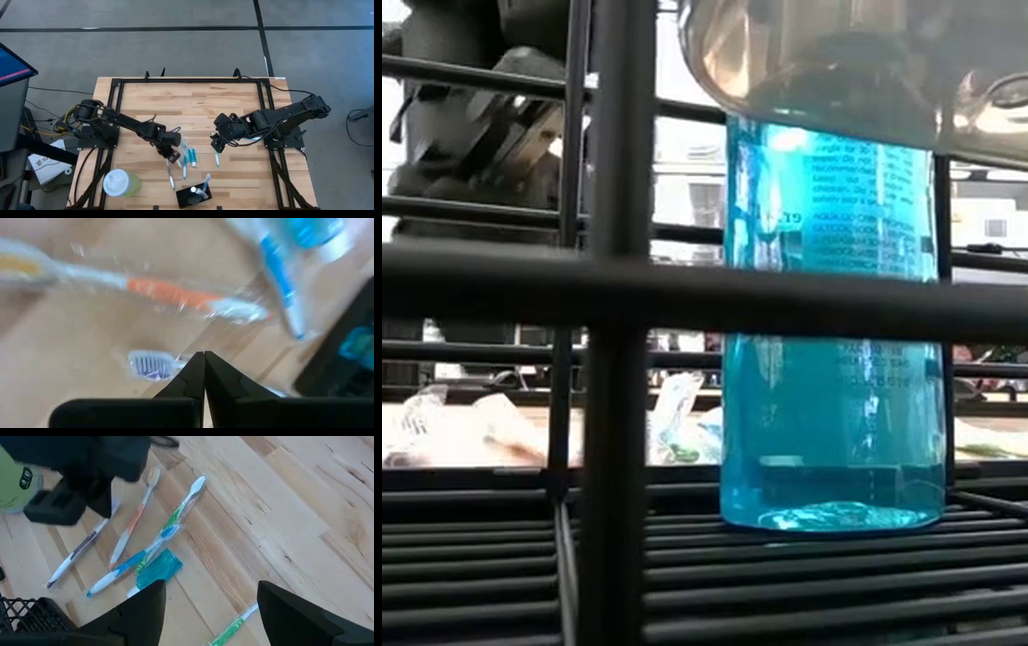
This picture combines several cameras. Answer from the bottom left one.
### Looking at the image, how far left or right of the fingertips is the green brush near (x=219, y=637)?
2.8 centimetres right or so.

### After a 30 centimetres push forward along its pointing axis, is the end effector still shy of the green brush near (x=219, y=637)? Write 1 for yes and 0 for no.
0

